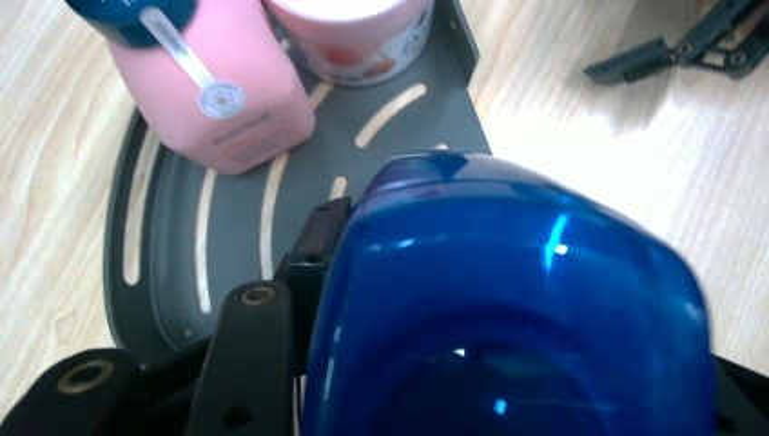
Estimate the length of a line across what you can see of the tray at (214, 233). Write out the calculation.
True size ≈ 21.9 cm
Opposite edges: (105, 253), (475, 114)
Apparent size = √((475 - 105)² + (253 - 114)²) = 395 px
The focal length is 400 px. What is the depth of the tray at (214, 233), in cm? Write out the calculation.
Distance from the camera = focal length × true size / apparent size = 400 × 21.9 / 395 = 22.2 cm
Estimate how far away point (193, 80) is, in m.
0.147
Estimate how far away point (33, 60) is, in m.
0.259
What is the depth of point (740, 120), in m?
0.236
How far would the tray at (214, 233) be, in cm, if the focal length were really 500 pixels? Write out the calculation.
Distance from the camera = focal length × true size / apparent size = 500 × 21.9 / 395 = 27.7 cm
